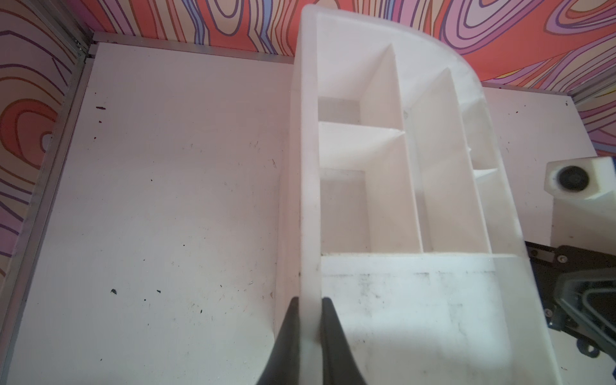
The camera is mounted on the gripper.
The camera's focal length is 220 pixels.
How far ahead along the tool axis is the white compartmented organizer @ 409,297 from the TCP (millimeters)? Estimated 39 mm.
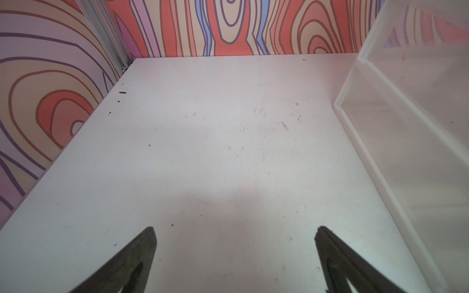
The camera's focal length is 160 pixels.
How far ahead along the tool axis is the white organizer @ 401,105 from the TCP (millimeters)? Estimated 85 mm.
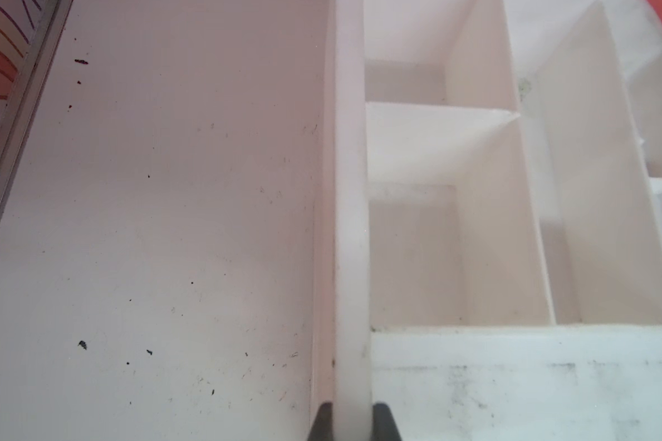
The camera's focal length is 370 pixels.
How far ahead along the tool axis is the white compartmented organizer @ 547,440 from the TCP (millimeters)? Estimated 29 mm.
